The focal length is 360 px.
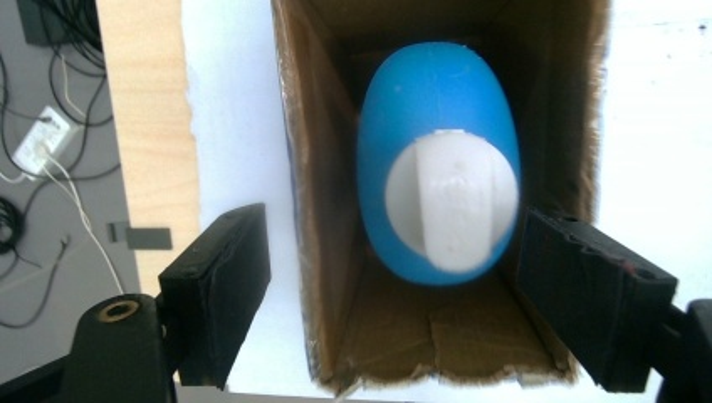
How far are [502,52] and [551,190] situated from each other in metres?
0.09

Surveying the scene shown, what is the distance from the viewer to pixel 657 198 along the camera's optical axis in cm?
26.3

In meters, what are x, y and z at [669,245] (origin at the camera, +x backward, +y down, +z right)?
(-0.268, 0.033, 0.234)

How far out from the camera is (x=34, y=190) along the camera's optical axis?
3.193 ft

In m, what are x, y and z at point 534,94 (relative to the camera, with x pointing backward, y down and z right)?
(-0.148, -0.044, 0.074)

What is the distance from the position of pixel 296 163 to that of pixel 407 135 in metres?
0.04

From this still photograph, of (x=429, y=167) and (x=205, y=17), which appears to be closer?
(x=429, y=167)

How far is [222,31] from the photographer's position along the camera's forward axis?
0.28m

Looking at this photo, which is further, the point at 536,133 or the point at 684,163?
the point at 684,163

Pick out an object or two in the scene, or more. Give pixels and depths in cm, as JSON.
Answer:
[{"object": "white cap", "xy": [452, 200], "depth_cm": 9.9}, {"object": "bottle", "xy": [437, 109], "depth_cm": 9.5}]

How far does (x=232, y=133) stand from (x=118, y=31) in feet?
0.42

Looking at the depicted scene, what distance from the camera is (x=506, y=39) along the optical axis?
18.4 centimetres

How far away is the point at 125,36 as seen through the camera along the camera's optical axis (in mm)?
296

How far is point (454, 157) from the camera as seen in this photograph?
0.309ft

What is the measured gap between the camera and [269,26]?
0.905 feet

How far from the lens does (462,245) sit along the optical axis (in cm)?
10.1

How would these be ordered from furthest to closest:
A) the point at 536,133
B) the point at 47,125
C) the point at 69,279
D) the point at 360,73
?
the point at 69,279
the point at 47,125
the point at 360,73
the point at 536,133

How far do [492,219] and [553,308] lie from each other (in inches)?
1.07
